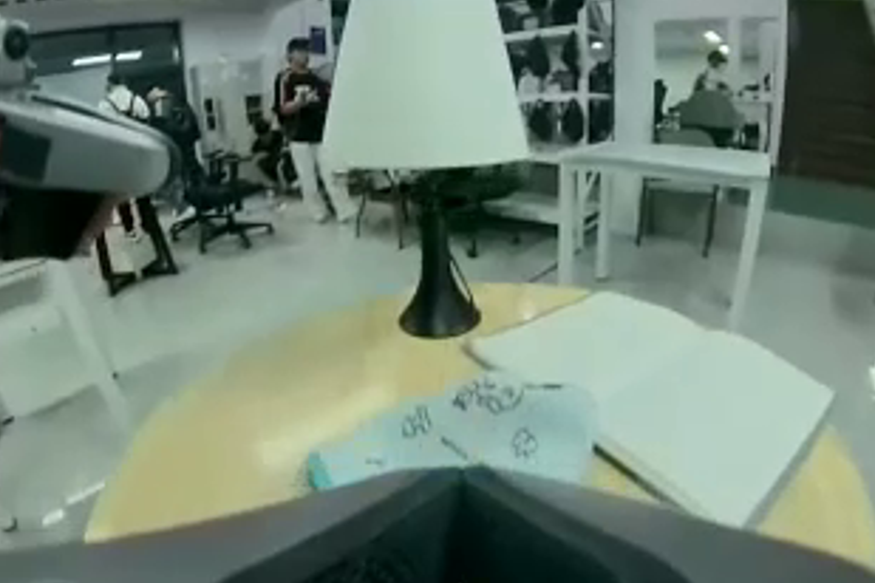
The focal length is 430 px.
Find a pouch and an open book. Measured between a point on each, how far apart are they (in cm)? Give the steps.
Pouch: pixel (460, 437), depth ≈ 26.1 cm
Open book: pixel (675, 400), depth ≈ 33.3 cm
Difference in the image plane ≈ 18.5 cm
Depth difference = 33.3 - 26.1 = 7.2 cm
Total distance = √(difference in the image plane² + depth difference²) = √(18.5² + 7.2²) = 19.9 cm
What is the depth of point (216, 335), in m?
1.989
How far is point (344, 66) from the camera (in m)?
0.374
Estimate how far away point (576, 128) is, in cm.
264.6
